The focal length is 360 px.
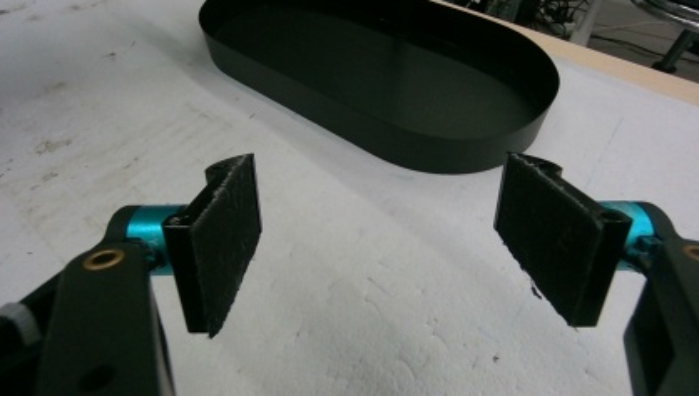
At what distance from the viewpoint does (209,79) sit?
0.290 meters

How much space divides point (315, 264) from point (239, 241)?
9.2 cm

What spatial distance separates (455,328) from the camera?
165 millimetres

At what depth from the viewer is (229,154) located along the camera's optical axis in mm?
236

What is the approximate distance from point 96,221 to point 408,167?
0.184 m

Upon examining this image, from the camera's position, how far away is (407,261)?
187mm

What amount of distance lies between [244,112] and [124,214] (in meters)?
0.193

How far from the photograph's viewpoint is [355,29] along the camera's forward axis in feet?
1.115

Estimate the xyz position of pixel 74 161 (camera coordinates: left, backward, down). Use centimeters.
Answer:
(17.8, -23.3, -2.4)

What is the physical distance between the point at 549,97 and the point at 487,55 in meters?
0.077

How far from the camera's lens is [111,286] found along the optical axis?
0.063 metres

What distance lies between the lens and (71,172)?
0.742 ft

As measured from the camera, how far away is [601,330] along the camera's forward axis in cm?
16.4

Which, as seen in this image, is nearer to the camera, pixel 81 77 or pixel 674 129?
pixel 674 129

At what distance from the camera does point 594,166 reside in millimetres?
229

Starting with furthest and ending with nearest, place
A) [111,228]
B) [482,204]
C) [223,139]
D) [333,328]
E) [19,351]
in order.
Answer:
1. [223,139]
2. [482,204]
3. [333,328]
4. [111,228]
5. [19,351]

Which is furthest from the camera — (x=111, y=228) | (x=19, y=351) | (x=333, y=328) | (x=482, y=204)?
(x=482, y=204)

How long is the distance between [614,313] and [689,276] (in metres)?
0.133

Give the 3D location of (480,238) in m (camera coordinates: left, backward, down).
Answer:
(-0.071, -0.195, 0.022)

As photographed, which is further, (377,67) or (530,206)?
(377,67)

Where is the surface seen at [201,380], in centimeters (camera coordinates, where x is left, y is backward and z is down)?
(6.2, -15.1, 7.6)

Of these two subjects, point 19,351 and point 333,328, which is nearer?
point 19,351

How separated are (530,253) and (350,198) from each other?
0.428 feet
